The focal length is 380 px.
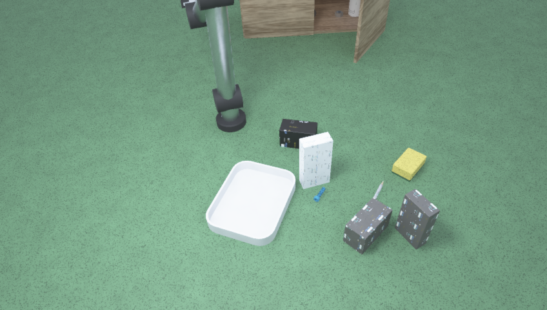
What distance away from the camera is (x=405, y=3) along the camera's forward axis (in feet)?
7.09

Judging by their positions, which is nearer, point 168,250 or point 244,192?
point 168,250

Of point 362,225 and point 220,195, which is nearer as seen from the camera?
point 362,225

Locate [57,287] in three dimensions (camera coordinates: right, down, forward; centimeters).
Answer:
(-58.9, 36.0, 104.9)

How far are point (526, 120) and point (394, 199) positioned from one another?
668 millimetres

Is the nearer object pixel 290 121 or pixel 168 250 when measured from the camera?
pixel 168 250

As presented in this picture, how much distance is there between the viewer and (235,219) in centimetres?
117.5

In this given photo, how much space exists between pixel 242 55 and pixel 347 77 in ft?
1.71

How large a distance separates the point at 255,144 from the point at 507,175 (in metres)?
0.85

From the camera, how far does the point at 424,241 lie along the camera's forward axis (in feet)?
3.53

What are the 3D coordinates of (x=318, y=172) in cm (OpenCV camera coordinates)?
(14.2, 5.6, 121.5)

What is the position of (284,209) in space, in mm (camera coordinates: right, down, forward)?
(34, 166, 1170)

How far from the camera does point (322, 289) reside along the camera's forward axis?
39.76 inches

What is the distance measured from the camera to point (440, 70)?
1686 millimetres

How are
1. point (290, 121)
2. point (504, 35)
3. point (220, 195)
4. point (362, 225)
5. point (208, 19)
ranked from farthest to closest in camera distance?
1. point (504, 35)
2. point (290, 121)
3. point (220, 195)
4. point (208, 19)
5. point (362, 225)

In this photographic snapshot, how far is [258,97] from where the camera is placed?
63.32 inches

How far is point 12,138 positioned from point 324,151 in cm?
121.8

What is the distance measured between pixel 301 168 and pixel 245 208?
8.50 inches

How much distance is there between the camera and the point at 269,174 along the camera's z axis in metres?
1.30

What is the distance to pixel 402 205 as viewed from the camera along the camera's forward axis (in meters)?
1.05

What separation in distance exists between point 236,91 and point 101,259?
697 millimetres

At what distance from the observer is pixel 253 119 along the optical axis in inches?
59.44

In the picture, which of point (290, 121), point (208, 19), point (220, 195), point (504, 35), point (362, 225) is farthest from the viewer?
point (504, 35)
